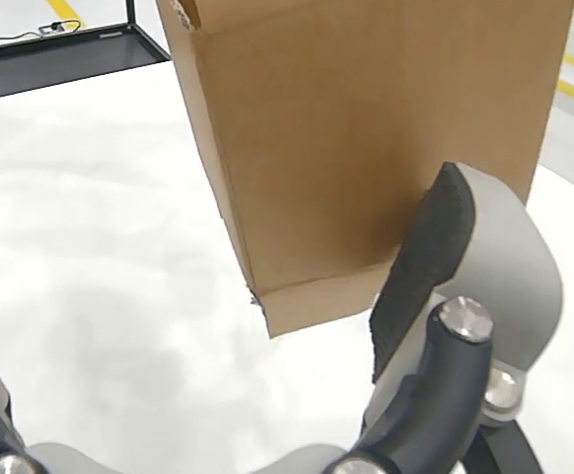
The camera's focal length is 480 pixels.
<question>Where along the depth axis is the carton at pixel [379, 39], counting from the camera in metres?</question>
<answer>0.090 m.</answer>
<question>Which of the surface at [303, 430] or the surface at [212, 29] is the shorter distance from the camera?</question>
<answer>The surface at [212, 29].</answer>
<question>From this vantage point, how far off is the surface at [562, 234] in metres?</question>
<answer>0.466 m.</answer>
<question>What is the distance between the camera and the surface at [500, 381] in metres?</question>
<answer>0.088 m.</answer>
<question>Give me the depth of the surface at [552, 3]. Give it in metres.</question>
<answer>0.101 m.</answer>
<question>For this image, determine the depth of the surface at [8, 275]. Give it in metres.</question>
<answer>0.349 m.</answer>
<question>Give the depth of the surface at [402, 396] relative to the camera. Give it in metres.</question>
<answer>0.077 m.</answer>
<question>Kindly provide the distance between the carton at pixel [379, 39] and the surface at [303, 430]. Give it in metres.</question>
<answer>0.272 m.</answer>
